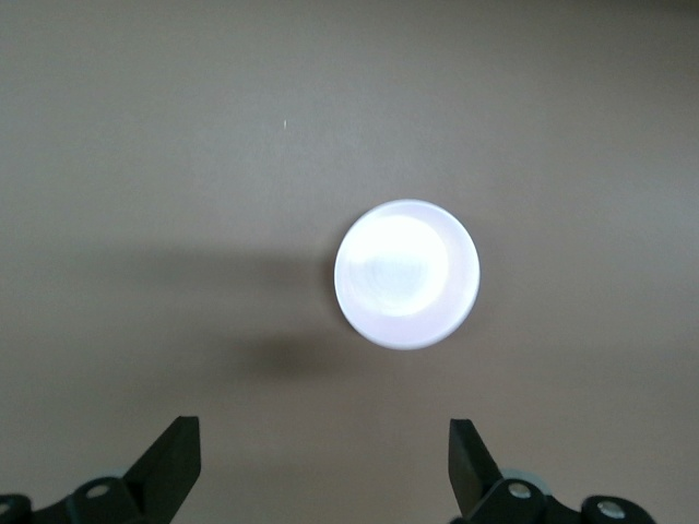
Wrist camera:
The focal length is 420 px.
Q: I'd like the distance from the camera to the point at <452, 501>.
A: 0.420m
B: 1.581m
C: 0.815m
A: A
Q: Looking at this photo, what's the depth of the point at <542, 96>?
A: 0.524m
B: 0.372m
A: B
Q: the depth at the point at <348, 454>?
A: 0.401m
B: 0.214m
A: A
Q: Find the distance between the point at <68, 105> and the camera.
A: 0.328m
B: 0.582m
C: 1.033m
D: 1.834m
A: A
